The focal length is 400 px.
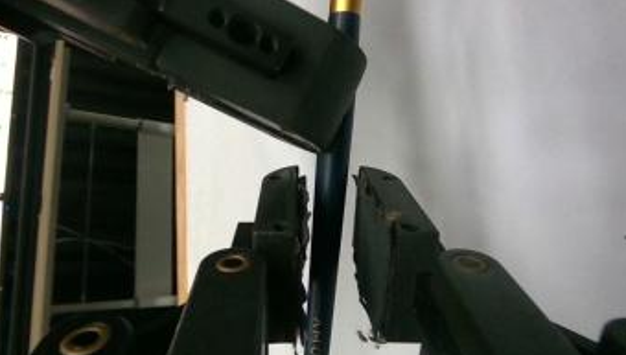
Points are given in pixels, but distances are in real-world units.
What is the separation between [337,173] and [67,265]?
6.350ft

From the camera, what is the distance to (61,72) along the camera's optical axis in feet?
3.764

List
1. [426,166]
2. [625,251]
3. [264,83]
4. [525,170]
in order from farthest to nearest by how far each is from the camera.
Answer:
[426,166]
[525,170]
[625,251]
[264,83]

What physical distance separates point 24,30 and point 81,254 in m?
1.887

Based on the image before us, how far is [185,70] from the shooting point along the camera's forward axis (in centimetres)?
7.9

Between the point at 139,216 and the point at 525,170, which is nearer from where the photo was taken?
the point at 525,170

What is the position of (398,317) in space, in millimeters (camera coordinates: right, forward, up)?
(17, 80, -28)

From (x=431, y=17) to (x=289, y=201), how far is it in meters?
0.147

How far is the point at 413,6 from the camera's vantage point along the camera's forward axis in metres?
0.203

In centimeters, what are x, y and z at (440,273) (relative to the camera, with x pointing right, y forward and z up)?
(2.2, 6.9, -1.6)

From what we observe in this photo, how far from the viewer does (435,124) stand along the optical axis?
0.186 metres

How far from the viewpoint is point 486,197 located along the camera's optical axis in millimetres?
163

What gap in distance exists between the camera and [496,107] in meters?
0.163

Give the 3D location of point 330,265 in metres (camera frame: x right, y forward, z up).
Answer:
(0.004, 0.089, -0.020)

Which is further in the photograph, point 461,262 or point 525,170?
point 525,170

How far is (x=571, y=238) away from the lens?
13.7 centimetres

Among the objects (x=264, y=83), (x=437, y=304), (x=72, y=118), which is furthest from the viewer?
(x=72, y=118)

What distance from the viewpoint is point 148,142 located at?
67.27 inches

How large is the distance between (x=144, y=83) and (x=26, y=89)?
0.717 metres

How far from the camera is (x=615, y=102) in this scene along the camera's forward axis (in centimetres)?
13.1

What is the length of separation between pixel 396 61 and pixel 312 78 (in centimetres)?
13.5

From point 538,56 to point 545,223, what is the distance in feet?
0.201

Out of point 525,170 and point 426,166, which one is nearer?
point 525,170
